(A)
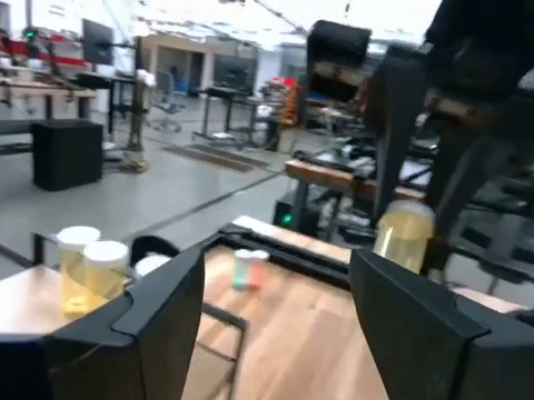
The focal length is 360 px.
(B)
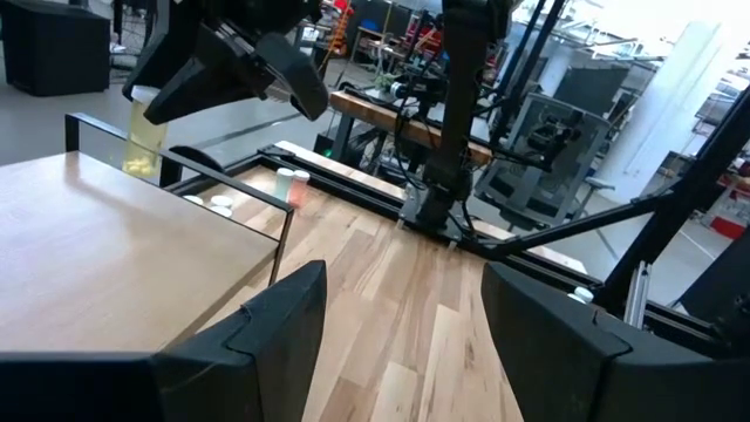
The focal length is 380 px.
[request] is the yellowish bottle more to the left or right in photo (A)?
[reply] right
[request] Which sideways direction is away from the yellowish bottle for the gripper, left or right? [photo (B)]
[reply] right
